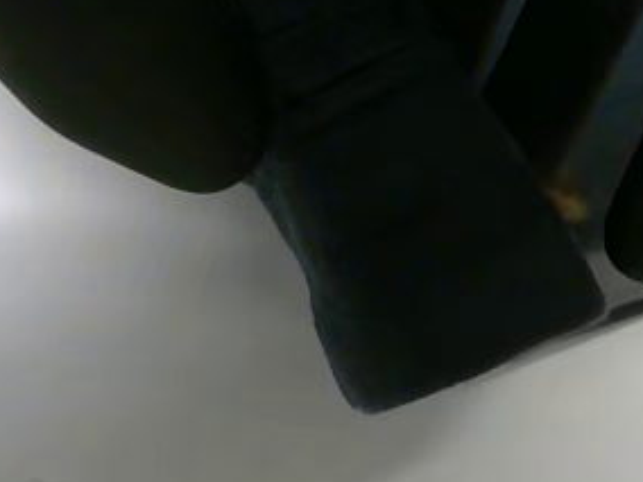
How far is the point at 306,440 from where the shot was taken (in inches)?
7.94

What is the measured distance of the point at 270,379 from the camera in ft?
0.670

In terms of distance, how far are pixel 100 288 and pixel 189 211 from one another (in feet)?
0.090

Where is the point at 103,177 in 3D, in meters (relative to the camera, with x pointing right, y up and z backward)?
(-0.050, 0.015, -0.212)

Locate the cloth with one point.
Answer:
(408, 227)

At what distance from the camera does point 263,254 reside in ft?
0.705

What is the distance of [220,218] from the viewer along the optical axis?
21.5 cm

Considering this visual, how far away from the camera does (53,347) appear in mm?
195

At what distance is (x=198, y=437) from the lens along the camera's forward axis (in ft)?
0.643

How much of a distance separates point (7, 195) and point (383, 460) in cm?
10.4

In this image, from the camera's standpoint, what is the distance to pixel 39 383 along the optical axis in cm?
19.2

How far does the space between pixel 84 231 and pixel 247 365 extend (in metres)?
0.048

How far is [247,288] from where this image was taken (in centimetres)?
21.0

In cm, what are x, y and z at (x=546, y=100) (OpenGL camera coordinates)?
(3.4, 2.1, -13.3)
